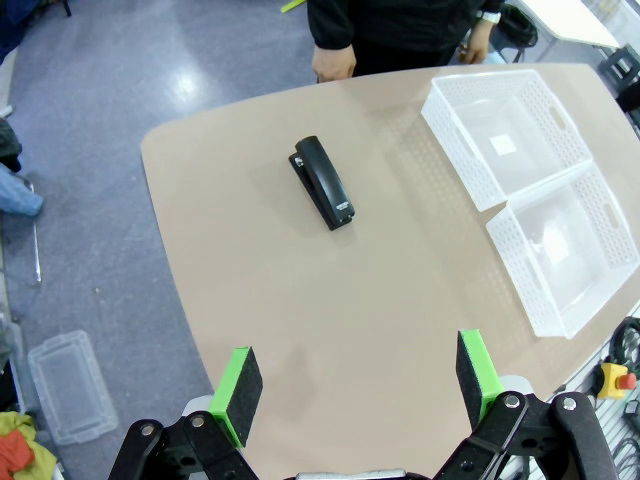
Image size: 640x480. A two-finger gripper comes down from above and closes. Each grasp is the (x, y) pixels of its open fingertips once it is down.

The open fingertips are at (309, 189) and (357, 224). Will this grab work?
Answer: No

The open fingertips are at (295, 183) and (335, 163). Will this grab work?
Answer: Yes

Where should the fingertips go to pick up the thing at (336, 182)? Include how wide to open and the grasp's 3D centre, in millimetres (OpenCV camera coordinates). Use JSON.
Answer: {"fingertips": [[293, 187], [345, 175]], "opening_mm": 72, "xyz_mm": [-2, -83, 460]}

